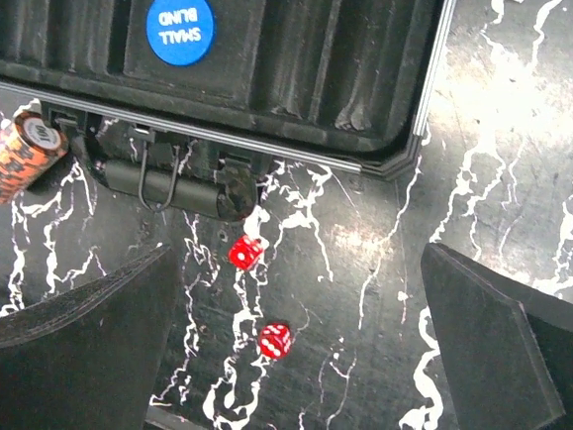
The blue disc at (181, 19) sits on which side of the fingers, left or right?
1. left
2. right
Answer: 1
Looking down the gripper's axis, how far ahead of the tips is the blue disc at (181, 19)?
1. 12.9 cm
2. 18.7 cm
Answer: 2
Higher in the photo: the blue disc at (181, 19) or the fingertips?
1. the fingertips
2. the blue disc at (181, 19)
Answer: 2
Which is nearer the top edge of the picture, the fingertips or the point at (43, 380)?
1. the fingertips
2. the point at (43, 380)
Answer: 1
